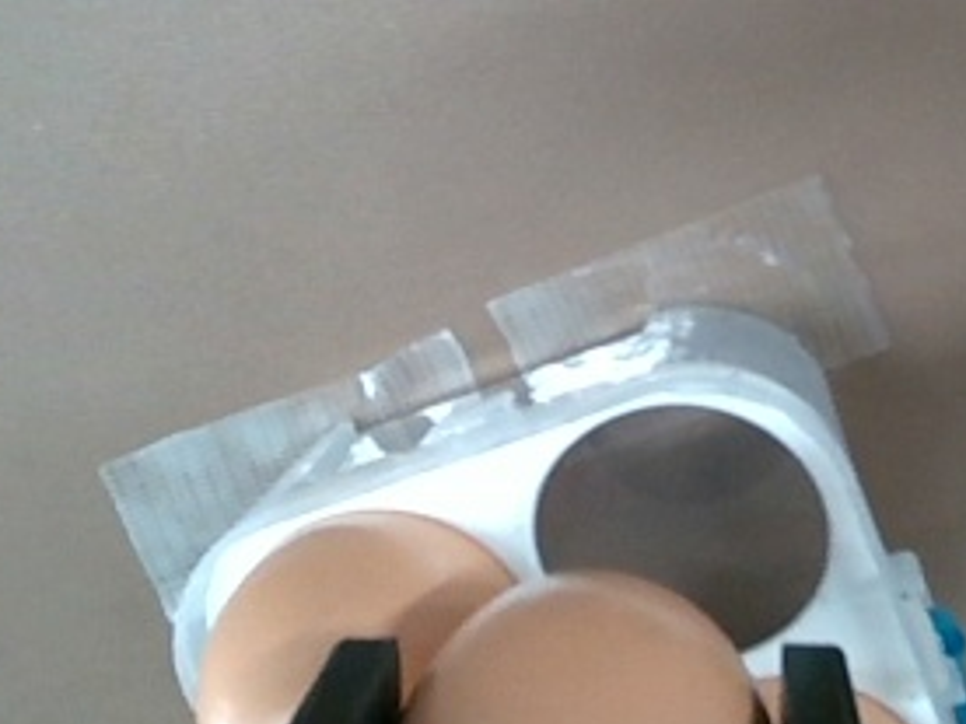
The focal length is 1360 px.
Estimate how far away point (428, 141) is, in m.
0.214
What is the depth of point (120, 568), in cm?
23.6
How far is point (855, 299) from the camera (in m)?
0.216
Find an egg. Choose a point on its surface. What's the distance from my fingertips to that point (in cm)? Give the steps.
Where the fingertips would meet: at (594, 718), depth ≈ 16.4 cm
Egg: at (400, 578), depth ≈ 17.6 cm
Ahead = object depth - fingertip depth = 17.6 - 16.4 = 1.2 cm
Right of the fingertips ≈ -2.6 cm
Down from the fingertips ≈ -1.4 cm
Distance = sqrt(ahead^2 + right^2 + down^2) = sqrt(1.2^2 + (-2.6)^2 + (-1.4)^2) = 3.2 cm
